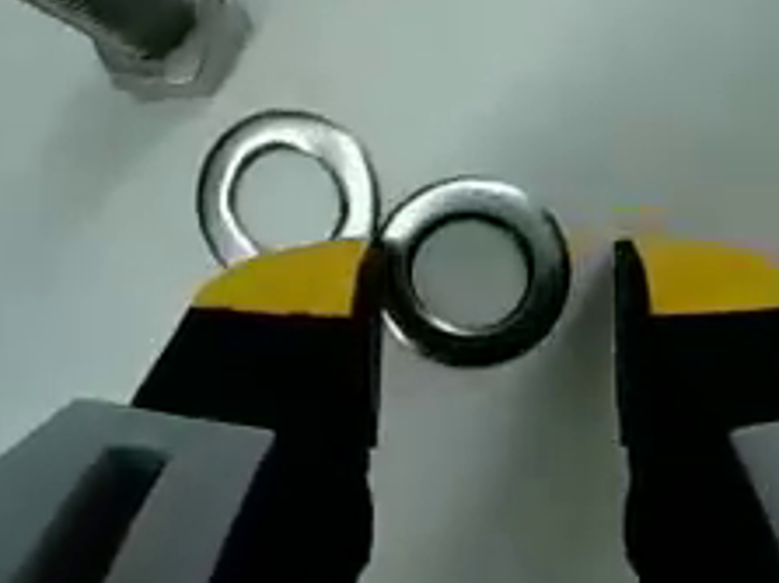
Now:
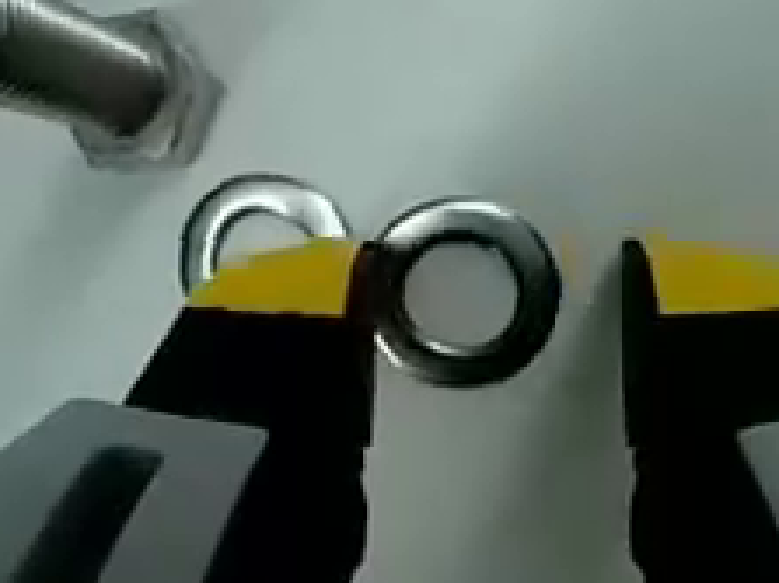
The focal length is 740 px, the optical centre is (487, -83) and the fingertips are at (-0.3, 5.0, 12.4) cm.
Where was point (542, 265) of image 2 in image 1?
[553, 247]
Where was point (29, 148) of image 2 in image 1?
[55, 64]
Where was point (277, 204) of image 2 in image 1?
[301, 141]
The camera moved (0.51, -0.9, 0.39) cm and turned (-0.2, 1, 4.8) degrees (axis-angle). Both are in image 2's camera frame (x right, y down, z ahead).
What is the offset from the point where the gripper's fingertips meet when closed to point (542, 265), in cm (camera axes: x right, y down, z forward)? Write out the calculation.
Same point in image 1: (553, 247)
Lens distortion: too large to triangulate
Estimated depth ≈ 12.5 cm
Right of the camera ≈ 1.0 cm
Down from the camera ≈ 6.4 cm
Offset = (right, down, depth) - fingertips = (1.0, 6.4, 12.5) - (-0.3, 5.0, 12.4) = (1.3, 1.4, 0.1) cm
Between the fingers? maybe
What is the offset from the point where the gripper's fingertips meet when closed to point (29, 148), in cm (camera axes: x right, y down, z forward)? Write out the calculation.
Same point in image 1: (55, 64)
Lens distortion: too large to triangulate
Estimated depth ≈ 13.4 cm
Right of the camera ≈ -10.1 cm
Down from the camera ≈ 5.1 cm
Offset = (right, down, depth) - fingertips = (-10.1, 5.1, 13.4) - (-0.3, 5.0, 12.4) = (-9.8, 0.1, 1.0) cm
Between the fingers? no
